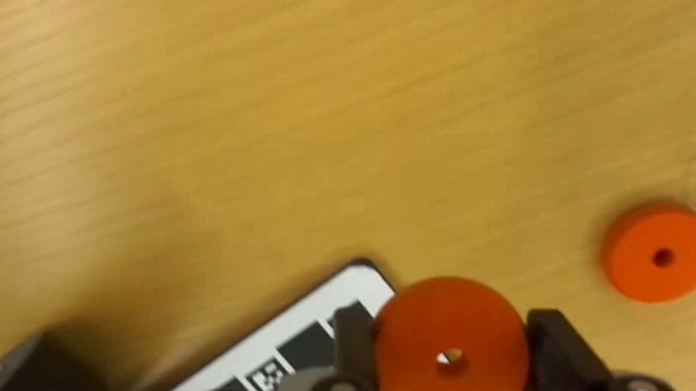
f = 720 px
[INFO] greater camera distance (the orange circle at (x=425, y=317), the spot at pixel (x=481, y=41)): the spot at pixel (x=481, y=41)
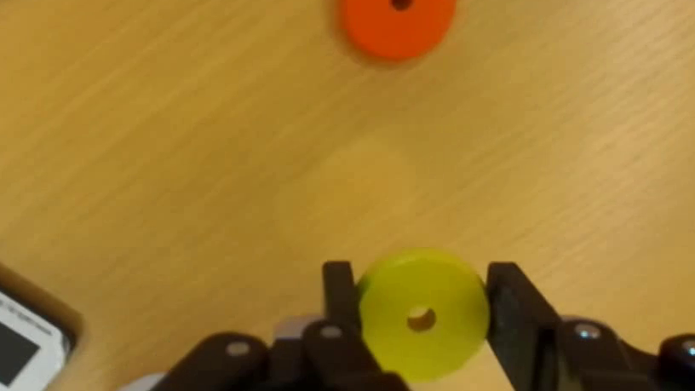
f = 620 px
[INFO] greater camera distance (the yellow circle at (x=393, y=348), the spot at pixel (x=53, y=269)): the spot at pixel (x=53, y=269)
